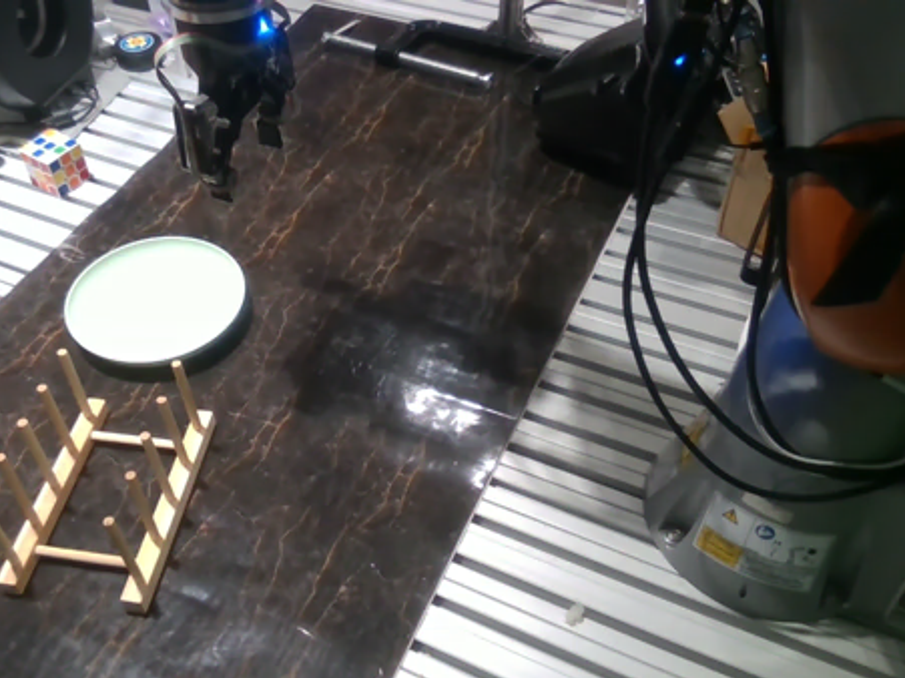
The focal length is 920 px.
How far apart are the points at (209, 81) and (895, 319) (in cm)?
50.8
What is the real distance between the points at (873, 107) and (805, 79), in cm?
3.9
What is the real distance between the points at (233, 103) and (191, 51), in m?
0.05
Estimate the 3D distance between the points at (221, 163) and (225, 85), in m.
0.06
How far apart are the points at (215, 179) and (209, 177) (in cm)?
0.8
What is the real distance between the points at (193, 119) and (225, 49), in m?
0.06
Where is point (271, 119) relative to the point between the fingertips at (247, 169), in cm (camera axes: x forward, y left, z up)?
0.4, -2.1, 4.6
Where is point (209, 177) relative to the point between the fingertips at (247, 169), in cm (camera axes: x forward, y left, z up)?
-5.0, 2.6, -1.7
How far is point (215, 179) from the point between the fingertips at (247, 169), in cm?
6.1
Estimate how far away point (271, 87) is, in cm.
78.7
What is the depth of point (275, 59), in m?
0.80
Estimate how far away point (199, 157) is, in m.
0.74
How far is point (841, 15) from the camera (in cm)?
44.9
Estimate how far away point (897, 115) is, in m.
0.45
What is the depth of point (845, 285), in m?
0.49
